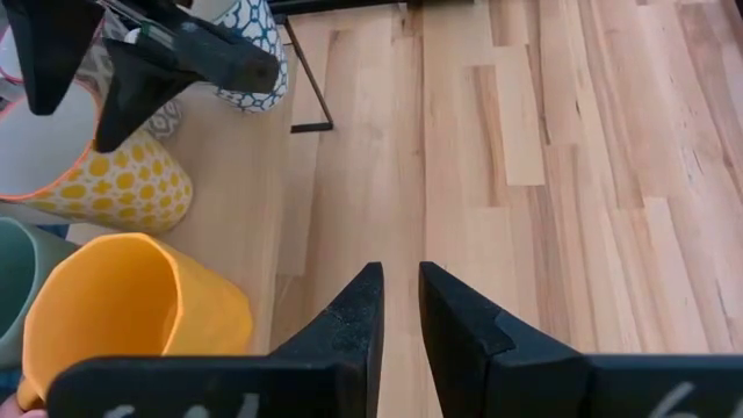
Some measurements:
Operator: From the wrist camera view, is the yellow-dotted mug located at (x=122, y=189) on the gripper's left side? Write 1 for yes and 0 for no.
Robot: 1
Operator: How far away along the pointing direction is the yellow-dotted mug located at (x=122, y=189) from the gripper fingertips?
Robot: 14.2 centimeters
